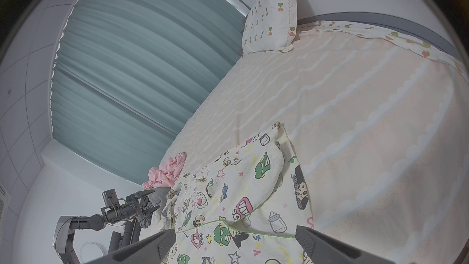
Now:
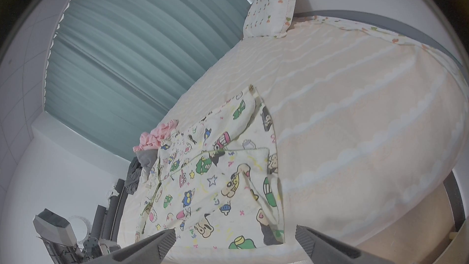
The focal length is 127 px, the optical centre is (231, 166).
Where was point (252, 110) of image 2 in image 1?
[280, 170]
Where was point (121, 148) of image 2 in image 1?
[133, 174]
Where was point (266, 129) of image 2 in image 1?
[301, 206]
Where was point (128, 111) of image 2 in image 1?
[136, 138]
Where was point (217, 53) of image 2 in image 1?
[219, 73]
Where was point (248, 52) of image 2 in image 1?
[253, 73]
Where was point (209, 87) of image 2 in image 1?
[215, 116]
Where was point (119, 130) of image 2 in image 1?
[129, 156]
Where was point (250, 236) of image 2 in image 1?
out of view
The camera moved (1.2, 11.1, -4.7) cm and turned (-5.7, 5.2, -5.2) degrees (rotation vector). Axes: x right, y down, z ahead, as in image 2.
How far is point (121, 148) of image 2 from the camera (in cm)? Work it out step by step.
Same point in image 1: (133, 174)
Lens distortion: too large to triangulate
Depth by eye ≈ 198.7 cm
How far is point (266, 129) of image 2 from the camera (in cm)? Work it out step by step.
Same point in image 1: (301, 206)
Lens distortion: too large to triangulate
Depth by eye ≈ 22.2 cm
